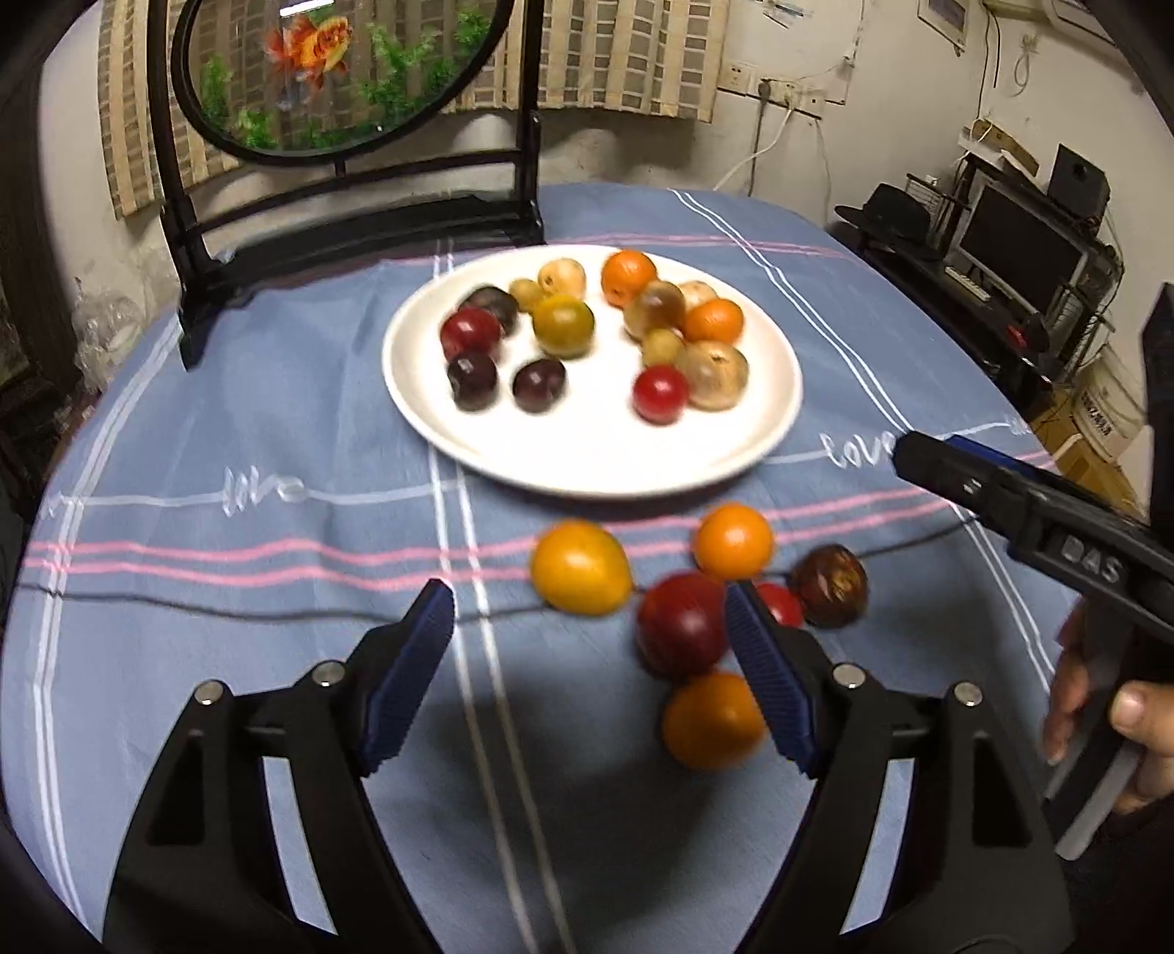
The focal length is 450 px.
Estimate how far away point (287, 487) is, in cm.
19.8
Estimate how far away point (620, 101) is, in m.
0.664
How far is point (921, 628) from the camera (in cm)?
17.9
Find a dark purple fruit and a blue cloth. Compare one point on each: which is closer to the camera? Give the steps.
Dark purple fruit: at (540, 382), depth ≈ 23.6 cm
Blue cloth: at (250, 508), depth ≈ 19.0 cm
Comparison: 19.0 < 23.6
Closer to the camera: blue cloth
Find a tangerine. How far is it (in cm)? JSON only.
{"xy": [629, 269], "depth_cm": 30.5}
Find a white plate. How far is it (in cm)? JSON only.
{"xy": [588, 445], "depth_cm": 23.9}
